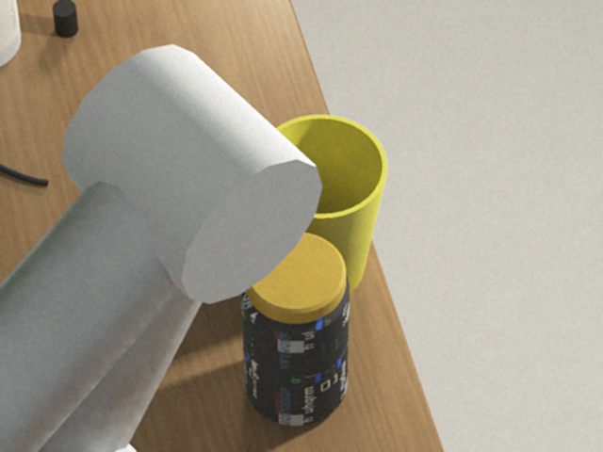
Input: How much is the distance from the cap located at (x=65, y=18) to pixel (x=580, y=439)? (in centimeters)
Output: Around 83 cm, point to point.
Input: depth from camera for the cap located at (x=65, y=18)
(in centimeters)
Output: Approximately 174 cm.
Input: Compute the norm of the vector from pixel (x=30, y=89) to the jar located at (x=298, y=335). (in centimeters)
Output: The distance is about 37 cm.
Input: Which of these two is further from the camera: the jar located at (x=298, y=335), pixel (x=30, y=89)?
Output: Farther: pixel (x=30, y=89)
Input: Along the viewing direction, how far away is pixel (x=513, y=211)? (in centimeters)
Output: Its depth is about 251 cm.
